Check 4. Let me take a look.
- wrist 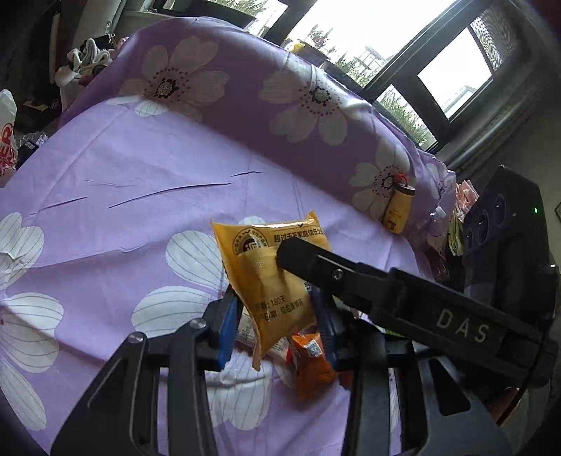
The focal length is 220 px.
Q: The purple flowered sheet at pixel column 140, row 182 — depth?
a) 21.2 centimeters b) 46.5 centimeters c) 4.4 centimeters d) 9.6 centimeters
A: a
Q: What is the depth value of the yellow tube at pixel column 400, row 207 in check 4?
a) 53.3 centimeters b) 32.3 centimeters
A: a
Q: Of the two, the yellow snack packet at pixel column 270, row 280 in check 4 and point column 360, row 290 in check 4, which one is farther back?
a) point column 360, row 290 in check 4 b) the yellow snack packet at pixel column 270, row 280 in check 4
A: b
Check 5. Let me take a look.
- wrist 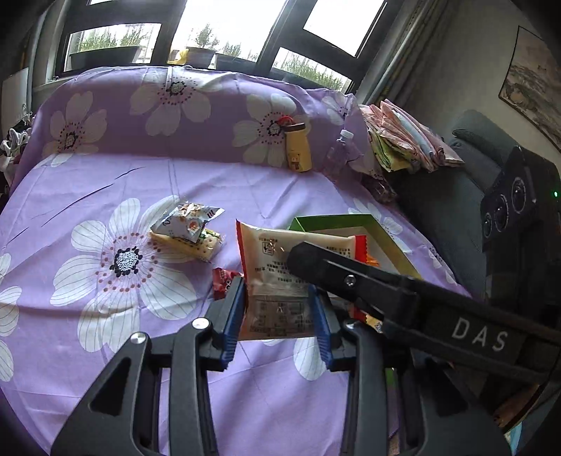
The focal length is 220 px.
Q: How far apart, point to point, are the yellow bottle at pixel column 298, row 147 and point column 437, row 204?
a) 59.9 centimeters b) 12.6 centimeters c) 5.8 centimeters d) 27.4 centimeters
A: a
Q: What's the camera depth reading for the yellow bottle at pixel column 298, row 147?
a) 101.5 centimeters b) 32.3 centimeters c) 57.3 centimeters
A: c
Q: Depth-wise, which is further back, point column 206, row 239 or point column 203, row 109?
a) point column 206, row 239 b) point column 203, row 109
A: b
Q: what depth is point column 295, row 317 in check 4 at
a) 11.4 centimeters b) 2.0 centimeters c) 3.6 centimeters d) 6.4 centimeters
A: a
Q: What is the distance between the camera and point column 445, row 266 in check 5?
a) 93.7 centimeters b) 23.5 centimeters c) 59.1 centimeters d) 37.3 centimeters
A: c
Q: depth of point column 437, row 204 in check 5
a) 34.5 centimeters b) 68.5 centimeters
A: b
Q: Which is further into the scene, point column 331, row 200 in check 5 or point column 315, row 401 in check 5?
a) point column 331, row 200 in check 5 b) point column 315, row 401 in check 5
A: a
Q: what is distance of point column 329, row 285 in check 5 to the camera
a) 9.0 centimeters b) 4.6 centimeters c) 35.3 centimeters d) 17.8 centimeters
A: a
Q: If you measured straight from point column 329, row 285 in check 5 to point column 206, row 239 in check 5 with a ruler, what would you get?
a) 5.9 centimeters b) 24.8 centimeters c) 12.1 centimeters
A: b
